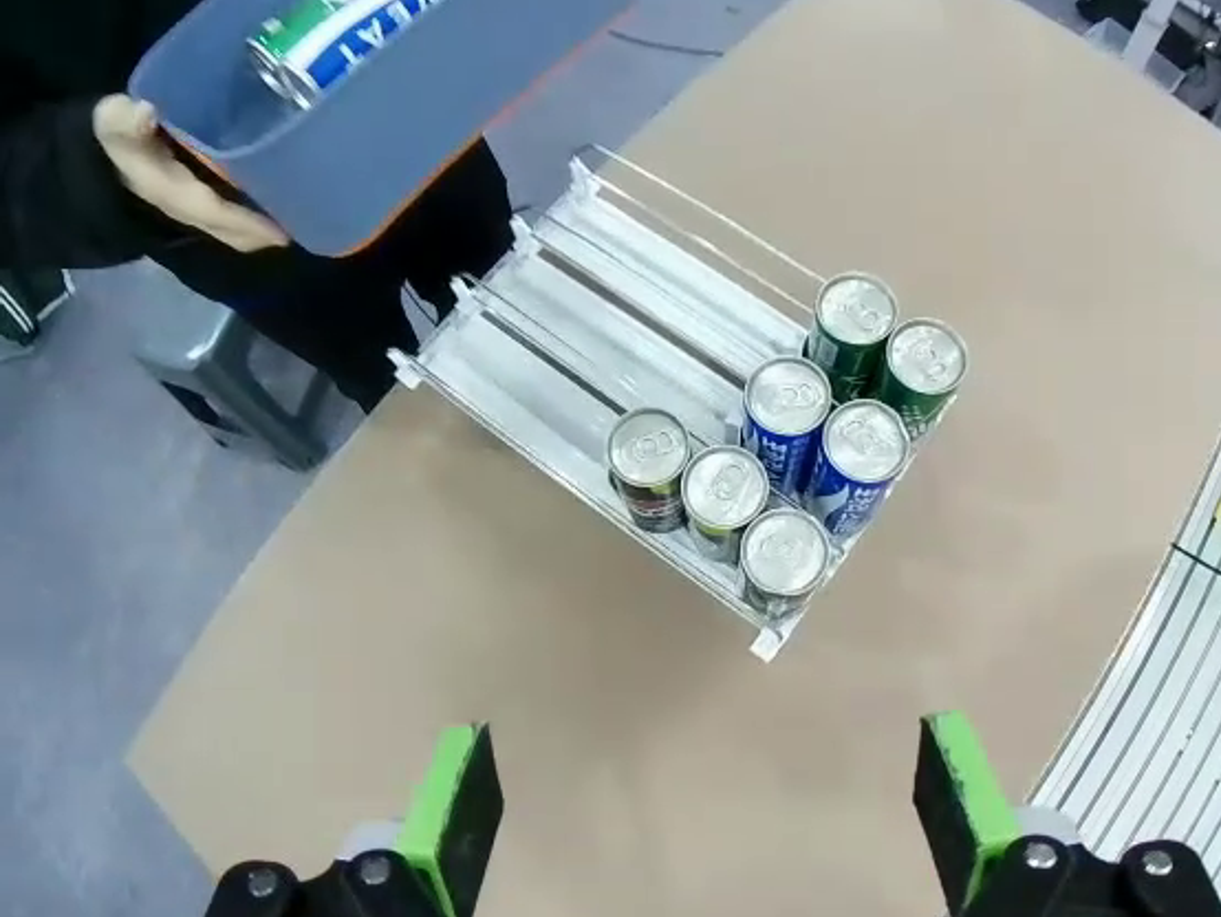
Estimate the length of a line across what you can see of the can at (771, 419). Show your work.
True span ≈ 4.5 cm
Edges: (744, 411), (818, 434)
Span in the image = sqrt((818 - 744)^2 + (434 - 411)^2) = 77 px
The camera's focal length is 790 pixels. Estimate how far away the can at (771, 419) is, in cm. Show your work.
Distance from the camera = focal length * true span / span in the image = 790 * 4.5 / 77 = 46.2 cm
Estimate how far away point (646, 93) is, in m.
1.855
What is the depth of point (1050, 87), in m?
0.709
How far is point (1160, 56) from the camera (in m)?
1.845
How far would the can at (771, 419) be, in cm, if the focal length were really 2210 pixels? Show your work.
Distance from the camera = focal length * true span / span in the image = 2210 * 4.5 / 77 = 129.2 cm
